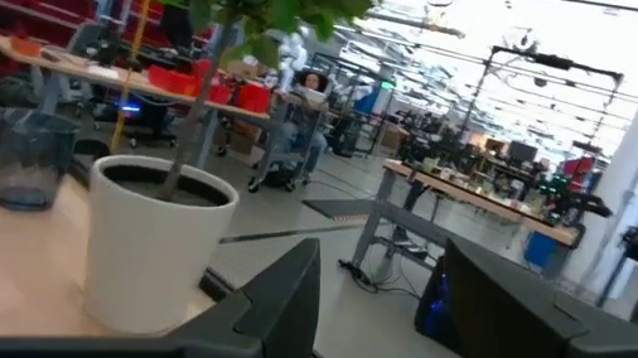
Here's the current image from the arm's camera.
<question>Estimate the true distance between pixel 450,13 and pixel 441,22.</question>
<answer>Looks like 0.13 metres.</answer>
<question>Okay, pixel 107,4 versus pixel 279,235: which one's closer to the camera?</question>
<answer>Pixel 279,235 is closer to the camera.</answer>
<question>Camera distance of pixel 450,13?</question>
<answer>I'd estimate 4.49 metres.</answer>
<question>Give an estimate of the distance between pixel 457,78 and pixel 107,4.</question>
<answer>Estimated: 3.94 metres.</answer>
<question>Quick one: depth of pixel 352,228?</question>
<answer>Close to 3.77 metres.</answer>
